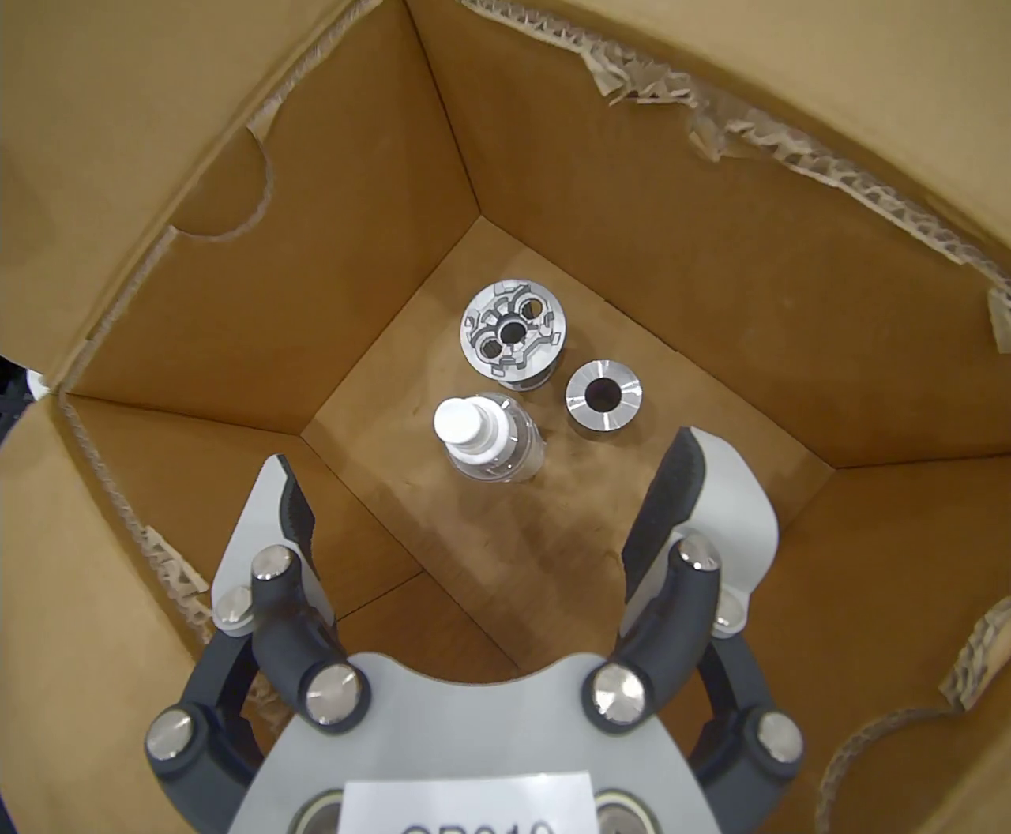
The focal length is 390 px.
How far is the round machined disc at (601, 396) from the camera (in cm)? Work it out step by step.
True size ≈ 4.2 cm
Endpoints: (577, 421), (630, 369)
Apparent size = √((630 - 577)² + (421 - 369)²) = 74 px
Depth = focal length · true size / apparent size = 390 · 4.2 / 74 = 22.1 cm
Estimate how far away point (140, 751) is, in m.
0.115
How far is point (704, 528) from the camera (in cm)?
7.9
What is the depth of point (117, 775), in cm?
11.5
